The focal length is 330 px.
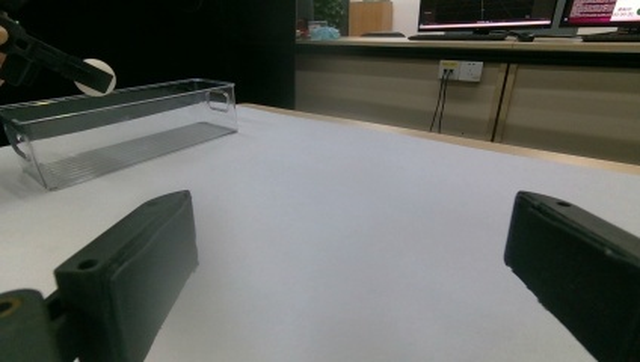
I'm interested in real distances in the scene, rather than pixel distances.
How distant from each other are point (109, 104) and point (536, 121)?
1459mm

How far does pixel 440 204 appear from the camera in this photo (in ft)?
0.974

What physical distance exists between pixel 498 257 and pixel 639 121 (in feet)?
4.534

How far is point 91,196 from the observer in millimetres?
327

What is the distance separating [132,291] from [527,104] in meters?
1.564

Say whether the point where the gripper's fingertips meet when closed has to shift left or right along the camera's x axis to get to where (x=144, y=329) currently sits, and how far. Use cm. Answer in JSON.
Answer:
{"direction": "left", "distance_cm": 4.4}

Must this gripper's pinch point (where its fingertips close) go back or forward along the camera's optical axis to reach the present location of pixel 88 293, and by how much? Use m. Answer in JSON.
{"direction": "back", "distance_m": 0.059}

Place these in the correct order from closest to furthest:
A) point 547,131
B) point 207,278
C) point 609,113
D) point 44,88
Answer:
1. point 207,278
2. point 44,88
3. point 609,113
4. point 547,131

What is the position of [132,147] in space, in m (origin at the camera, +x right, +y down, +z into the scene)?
(-0.220, -0.039, 0.383)

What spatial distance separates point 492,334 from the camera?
173mm

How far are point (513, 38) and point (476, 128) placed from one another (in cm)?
38.9

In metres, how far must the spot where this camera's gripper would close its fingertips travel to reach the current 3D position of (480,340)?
0.121

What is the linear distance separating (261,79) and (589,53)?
46.87 inches

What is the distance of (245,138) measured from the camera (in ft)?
1.589

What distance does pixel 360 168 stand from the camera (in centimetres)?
37.3

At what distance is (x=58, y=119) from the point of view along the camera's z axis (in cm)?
31.7

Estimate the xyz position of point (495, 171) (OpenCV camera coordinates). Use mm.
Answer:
(192, -10, 356)

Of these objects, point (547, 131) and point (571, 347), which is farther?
point (547, 131)

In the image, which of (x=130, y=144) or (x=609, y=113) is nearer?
(x=130, y=144)

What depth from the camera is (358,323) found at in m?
0.182

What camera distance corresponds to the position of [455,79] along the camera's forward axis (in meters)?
1.391

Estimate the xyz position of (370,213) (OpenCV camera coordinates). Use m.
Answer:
(0.044, 0.028, 0.286)

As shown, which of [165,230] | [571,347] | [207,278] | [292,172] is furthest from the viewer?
[292,172]

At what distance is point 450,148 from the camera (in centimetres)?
42.2

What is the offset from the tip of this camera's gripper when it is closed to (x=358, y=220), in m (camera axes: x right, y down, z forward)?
(0.024, 0.027, 0.163)

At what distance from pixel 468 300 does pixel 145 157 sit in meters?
0.380

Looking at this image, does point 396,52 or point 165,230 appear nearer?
point 165,230
